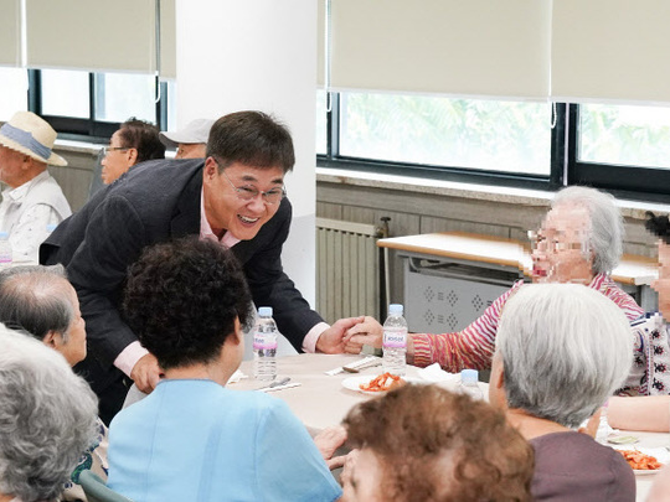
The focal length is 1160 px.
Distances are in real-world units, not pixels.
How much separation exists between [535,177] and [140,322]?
154 inches

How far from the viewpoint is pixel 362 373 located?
142 inches

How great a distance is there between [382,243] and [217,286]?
3567 millimetres

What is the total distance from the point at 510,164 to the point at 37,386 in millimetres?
4550

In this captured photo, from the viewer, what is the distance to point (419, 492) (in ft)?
4.80

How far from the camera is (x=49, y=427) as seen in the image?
2.03m

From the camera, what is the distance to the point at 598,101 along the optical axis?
5.54 meters

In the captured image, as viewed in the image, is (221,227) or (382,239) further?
(382,239)

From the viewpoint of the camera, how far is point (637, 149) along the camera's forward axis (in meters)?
5.72

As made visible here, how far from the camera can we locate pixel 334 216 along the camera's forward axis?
6.91 metres

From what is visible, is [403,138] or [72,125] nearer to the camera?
[403,138]

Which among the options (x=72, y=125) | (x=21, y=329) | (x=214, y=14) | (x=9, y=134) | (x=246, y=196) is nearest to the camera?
(x=21, y=329)

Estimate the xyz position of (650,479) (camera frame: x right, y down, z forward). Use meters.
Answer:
(0.72, 0.52, 2.63)

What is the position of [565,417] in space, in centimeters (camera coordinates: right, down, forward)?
(44, 32, 219)

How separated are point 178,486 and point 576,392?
811 millimetres

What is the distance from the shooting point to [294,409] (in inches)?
128

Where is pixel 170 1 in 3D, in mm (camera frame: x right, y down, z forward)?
(-1106, -1679, 7860)

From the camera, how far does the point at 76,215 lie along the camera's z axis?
4.00m

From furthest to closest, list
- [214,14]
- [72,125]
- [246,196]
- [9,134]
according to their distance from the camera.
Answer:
1. [72,125]
2. [9,134]
3. [214,14]
4. [246,196]

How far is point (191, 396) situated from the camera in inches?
93.6

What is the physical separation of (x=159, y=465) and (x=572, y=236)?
5.60ft

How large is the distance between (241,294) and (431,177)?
4.11 metres

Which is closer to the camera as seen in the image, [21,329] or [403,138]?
[21,329]
